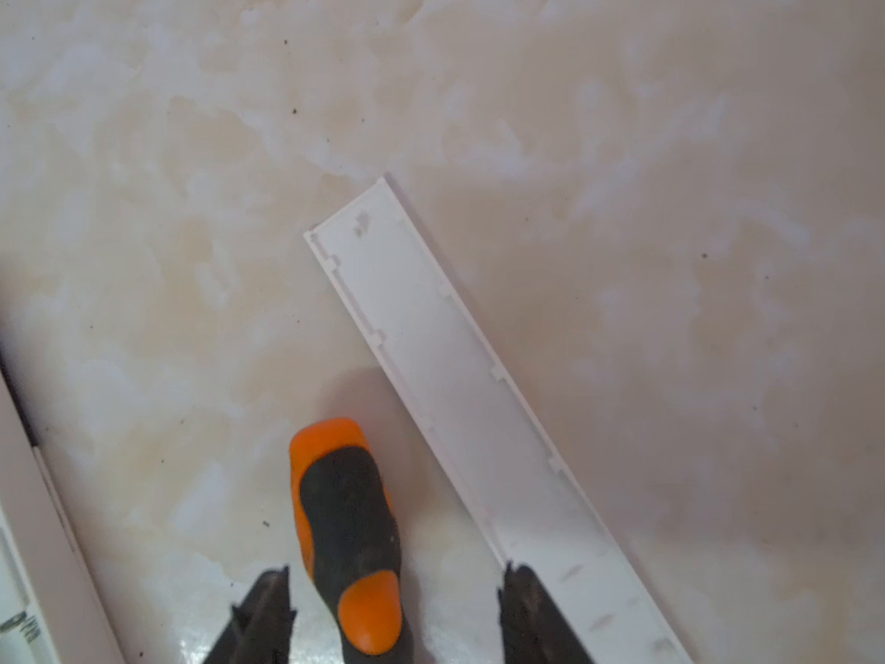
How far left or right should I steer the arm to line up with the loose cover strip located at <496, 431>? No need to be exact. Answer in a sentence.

The left/right displacement of the loose cover strip located at <496, 431> relative to the tool tip is 3 cm to the right.

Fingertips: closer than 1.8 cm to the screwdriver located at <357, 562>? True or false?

false

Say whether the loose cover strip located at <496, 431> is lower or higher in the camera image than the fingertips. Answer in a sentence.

In the camera image, the loose cover strip located at <496, 431> appears higher than the fingertips.

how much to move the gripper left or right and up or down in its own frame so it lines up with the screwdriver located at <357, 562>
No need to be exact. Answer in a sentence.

The alignment correction needed for the screwdriver located at <357, 562> in gripper coordinates is 1 cm to the left and 2 cm down.

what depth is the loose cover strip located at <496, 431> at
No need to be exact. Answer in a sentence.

The distance from the camera to the loose cover strip located at <496, 431> is 15 cm.

